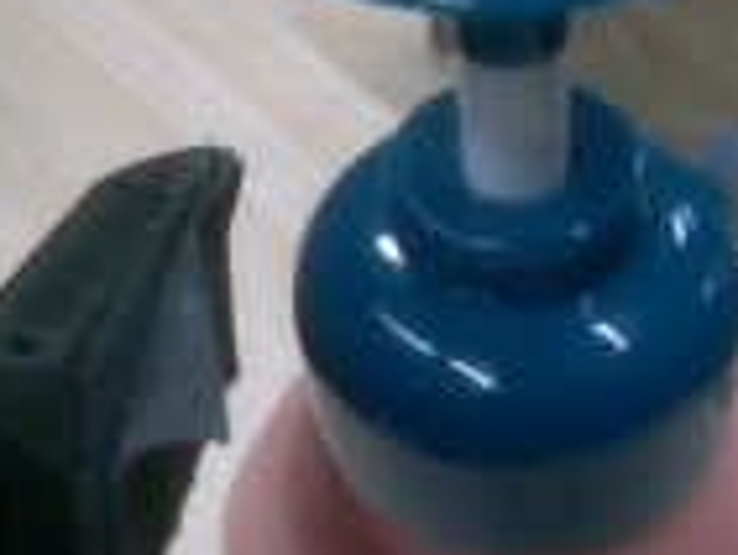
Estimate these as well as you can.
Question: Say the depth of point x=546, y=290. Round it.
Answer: Roughly 7 cm from the viewpoint.

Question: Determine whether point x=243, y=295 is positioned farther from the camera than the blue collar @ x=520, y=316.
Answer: yes

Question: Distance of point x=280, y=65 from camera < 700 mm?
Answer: yes

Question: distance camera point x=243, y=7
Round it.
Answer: 34 cm from the camera.

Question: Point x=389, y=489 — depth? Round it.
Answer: Around 8 cm.

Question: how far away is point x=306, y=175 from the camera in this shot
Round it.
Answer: 29 cm.

